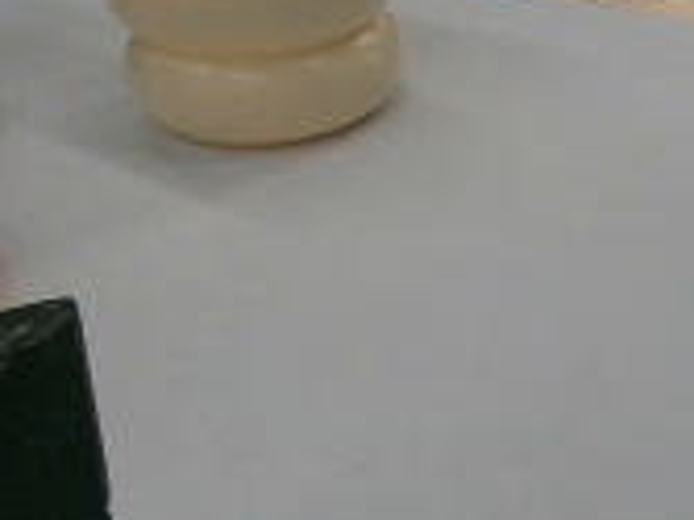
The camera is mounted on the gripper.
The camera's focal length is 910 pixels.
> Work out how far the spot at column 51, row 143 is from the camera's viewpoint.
That's 14.0 inches.
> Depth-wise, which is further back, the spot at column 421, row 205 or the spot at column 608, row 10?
The spot at column 608, row 10 is the more distant one.
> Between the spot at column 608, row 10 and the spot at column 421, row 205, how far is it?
Approximately 8.5 inches.
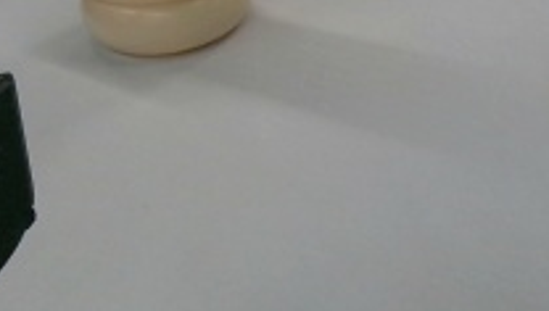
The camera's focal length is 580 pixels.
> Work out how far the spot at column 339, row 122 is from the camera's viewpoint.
That's 10.4 inches.
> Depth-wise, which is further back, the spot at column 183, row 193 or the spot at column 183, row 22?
The spot at column 183, row 22 is the more distant one.
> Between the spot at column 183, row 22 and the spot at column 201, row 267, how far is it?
Approximately 6.1 inches.
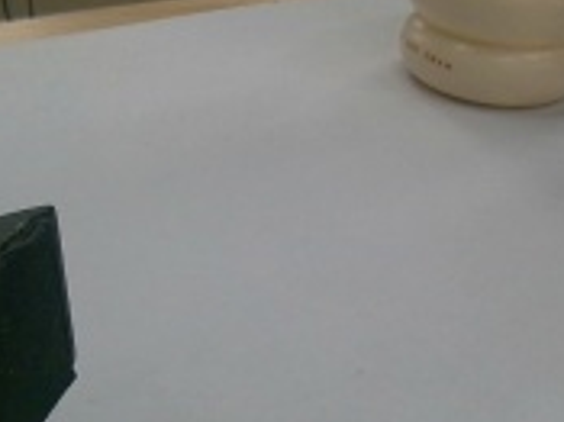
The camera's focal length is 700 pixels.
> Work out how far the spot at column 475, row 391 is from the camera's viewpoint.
That's 7.7 inches.
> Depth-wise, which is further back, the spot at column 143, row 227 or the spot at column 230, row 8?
The spot at column 230, row 8 is the more distant one.
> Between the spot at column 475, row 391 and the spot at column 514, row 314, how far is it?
Approximately 1.5 inches.
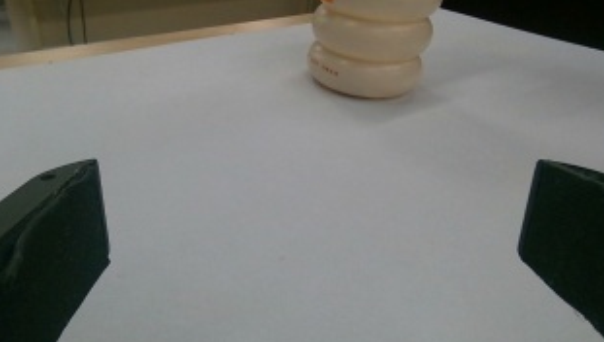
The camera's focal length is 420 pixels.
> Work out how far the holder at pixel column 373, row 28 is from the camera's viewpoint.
That's 13.1 inches.
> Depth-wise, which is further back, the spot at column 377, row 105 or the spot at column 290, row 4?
The spot at column 290, row 4 is the more distant one.
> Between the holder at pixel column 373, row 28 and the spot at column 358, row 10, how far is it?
Approximately 0.7 inches.
